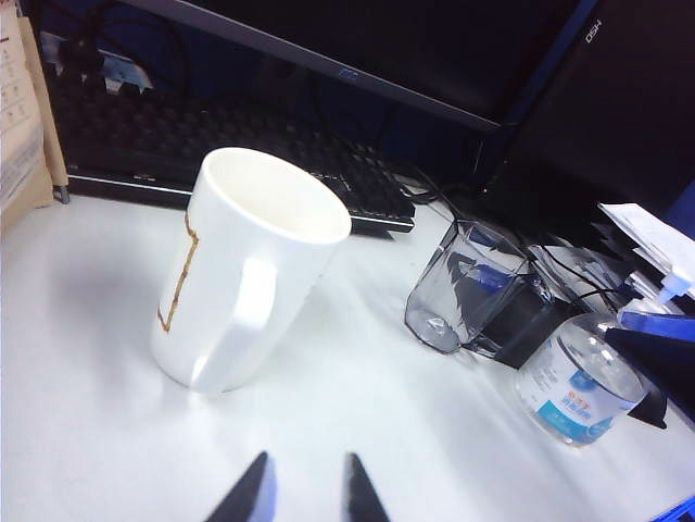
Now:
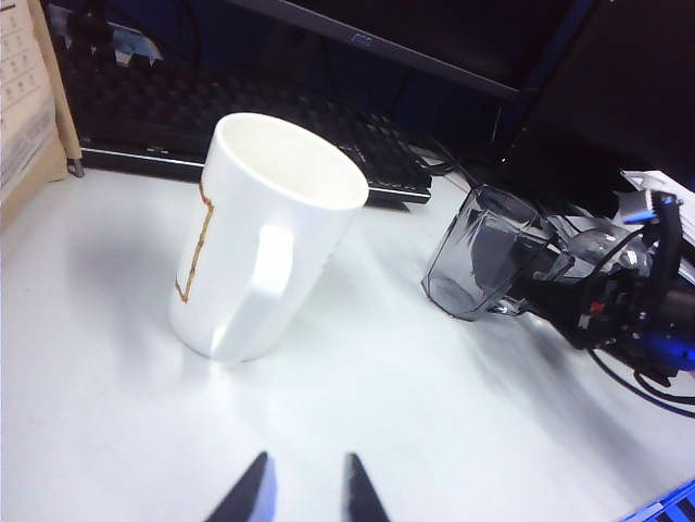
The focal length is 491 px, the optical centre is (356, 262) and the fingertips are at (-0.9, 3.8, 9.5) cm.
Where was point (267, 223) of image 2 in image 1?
[251, 257]
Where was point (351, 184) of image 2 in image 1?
[334, 219]
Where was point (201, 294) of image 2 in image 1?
[183, 324]
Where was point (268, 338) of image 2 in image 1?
[250, 368]
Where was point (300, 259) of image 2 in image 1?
[282, 292]
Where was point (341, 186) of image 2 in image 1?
[324, 221]
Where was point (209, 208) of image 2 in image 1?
[193, 240]
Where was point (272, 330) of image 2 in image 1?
[253, 360]
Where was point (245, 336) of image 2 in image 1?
[226, 368]
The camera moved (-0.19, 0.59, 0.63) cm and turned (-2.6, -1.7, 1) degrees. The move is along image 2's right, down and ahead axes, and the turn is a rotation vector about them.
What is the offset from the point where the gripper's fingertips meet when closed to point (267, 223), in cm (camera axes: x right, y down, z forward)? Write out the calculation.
In image 1: (251, 257)
Lens distortion: small
Corrected for the turn = (251, 257) rotated by (2.6, 1.7, -1) degrees = (266, 236)
Parallax in y = 236 − 223 = 13 px
Pixels from centre = 236 − 262 = -26 px
Depth = (focal length × move down − pixels from centre × move ahead) / parallax = (491 × 0.59 − (-26) × 0.63) / 13 = (289.69 − (-16.38)) / 13 = 306.07 / 13 = 23.5 cm
Right of the camera = (x − centre x) × depth / focal length = (267 − 356) × 23.5 / 491 = -4.3 cm
Down from the camera = (y − centre y) × depth / focal length = (223 − 262) × 23.5 / 491 = -1.9 cm
Offset = (right, down, depth) − fingertips = (-4.3, -1.9, 23.5) − (-0.9, 3.8, 9.5) = (-3.4, -5.7, 14.0) cm
If I closed now, would that point be between the fingertips? no
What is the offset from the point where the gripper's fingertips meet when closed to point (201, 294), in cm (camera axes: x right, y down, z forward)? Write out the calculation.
In image 1: (183, 324)
Lens distortion: small
Corrected for the turn = (183, 324) rotated by (2.6, 1.7, -1) degrees = (201, 304)
Parallax in y = 304 − 294 = 10 px
Pixels from centre = 304 − 262 = 42 px
Depth = (focal length × move down − pixels from centre × move ahead) / parallax = (491 × 0.59 − 42 × 0.63) / 10 = (289.69 − 26.46) / 10 = 263.23 / 10 = 26.3 cm
Right of the camera = (x − centre x) × depth / focal length = (201 − 356) × 26.3 / 491 = -8.3 cm
Down from the camera = (y − centre y) × depth / focal length = (294 − 262) × 26.3 / 491 = 1.7 cm
Offset = (right, down, depth) − fingertips = (-8.3, 1.7, 26.3) − (-0.9, 3.8, 9.5) = (-7.4, -2.1, 16.8) cm
If I closed now, would that point be between the fingertips? no
